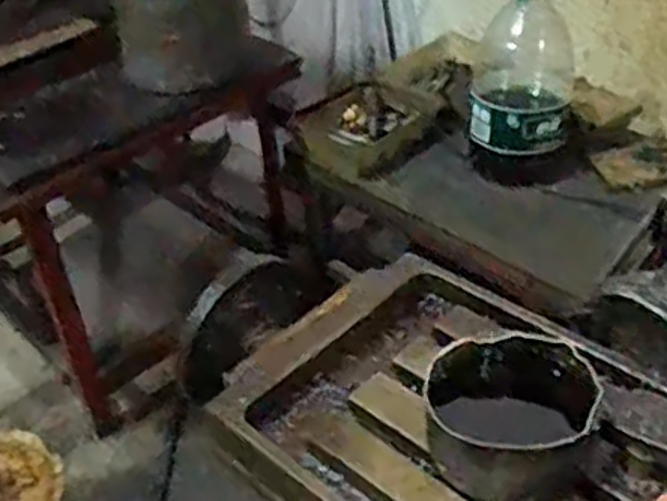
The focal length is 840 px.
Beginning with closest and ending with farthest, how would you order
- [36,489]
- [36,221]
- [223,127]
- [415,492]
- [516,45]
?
[415,492]
[36,489]
[516,45]
[36,221]
[223,127]

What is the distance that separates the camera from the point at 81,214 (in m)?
2.14

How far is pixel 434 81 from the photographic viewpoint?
6.047ft

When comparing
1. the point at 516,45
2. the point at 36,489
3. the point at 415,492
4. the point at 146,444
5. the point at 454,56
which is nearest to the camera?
the point at 415,492

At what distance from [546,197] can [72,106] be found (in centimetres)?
86.6

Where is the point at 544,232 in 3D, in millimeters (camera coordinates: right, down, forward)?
(381, -33, 1540)

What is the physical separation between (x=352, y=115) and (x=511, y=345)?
1.21 metres

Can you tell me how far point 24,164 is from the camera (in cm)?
142.9

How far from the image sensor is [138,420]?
171.6cm

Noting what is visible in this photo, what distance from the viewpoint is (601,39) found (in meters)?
1.76

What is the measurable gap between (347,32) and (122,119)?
0.98 meters

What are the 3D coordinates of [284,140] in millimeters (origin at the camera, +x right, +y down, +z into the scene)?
(-111, -249, 1903)

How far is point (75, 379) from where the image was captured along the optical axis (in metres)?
1.76

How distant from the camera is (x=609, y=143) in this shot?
60.06 inches

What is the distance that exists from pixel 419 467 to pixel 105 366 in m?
1.31

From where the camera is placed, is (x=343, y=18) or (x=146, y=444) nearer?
(x=146, y=444)

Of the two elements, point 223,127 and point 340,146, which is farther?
point 223,127

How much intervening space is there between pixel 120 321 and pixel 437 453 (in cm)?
184.5

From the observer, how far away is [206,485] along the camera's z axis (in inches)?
62.71

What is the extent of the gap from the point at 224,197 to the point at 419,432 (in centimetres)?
180.3

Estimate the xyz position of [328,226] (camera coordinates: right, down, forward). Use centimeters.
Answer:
(-1.2, -5.4, 188.4)

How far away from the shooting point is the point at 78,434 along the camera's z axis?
1710 mm

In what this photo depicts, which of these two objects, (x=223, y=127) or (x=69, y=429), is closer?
(x=69, y=429)
